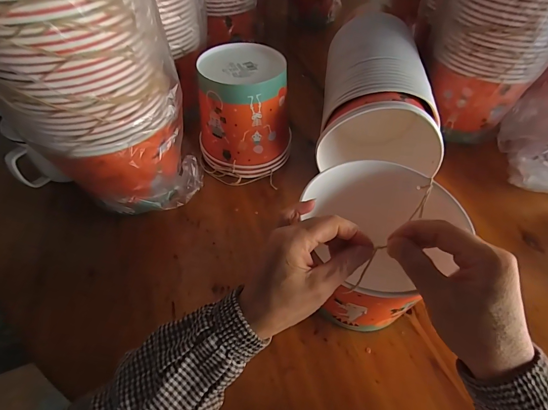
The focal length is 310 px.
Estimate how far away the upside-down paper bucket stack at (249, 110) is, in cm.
50.4
